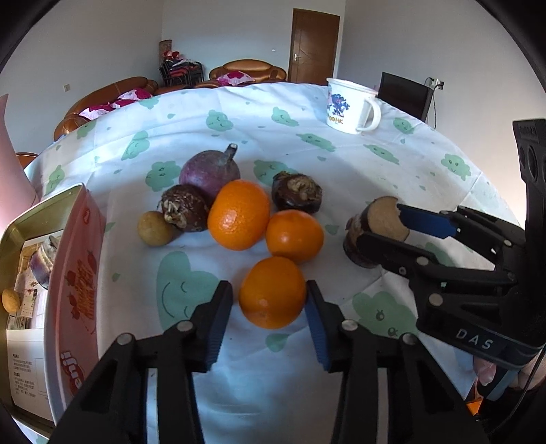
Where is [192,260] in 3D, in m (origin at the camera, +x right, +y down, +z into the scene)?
(-0.052, 0.019, 0.139)

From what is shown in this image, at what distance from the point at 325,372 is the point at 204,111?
0.393 metres

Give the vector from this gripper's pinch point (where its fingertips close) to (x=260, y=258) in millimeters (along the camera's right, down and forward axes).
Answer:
(-4, -17, 13)

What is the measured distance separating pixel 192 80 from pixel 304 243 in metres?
4.113

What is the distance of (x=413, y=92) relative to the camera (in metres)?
0.981

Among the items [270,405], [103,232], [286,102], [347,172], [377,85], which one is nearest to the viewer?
[270,405]

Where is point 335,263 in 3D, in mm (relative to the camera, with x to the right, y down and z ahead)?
(49, 22, 144)

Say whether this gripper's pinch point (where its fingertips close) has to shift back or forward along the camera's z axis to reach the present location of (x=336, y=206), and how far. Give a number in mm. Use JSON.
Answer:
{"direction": "forward", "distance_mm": 55}

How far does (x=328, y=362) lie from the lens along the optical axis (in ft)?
0.202

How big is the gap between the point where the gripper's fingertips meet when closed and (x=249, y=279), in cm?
3.1

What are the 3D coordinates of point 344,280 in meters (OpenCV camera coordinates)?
(0.053, 0.032, 0.135)

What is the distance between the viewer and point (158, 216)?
136 millimetres

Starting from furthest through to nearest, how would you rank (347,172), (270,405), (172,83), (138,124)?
(172,83), (138,124), (347,172), (270,405)

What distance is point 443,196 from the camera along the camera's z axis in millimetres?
227

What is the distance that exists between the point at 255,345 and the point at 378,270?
104 millimetres

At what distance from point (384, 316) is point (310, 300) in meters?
0.063

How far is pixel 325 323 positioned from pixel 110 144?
14.95 inches

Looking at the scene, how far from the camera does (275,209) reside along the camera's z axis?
0.583ft

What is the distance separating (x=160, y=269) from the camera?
0.132m

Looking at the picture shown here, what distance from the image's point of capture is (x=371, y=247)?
4.63 inches

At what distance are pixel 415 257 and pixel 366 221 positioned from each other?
0.143 feet

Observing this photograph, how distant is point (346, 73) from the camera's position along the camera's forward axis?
2.731 metres

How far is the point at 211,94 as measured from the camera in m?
0.313

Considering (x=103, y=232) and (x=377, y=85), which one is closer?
(x=103, y=232)

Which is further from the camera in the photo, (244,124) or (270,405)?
(244,124)

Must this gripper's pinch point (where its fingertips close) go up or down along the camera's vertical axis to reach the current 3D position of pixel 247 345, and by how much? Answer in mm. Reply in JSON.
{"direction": "down", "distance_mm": 27}

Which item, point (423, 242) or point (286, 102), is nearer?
point (423, 242)
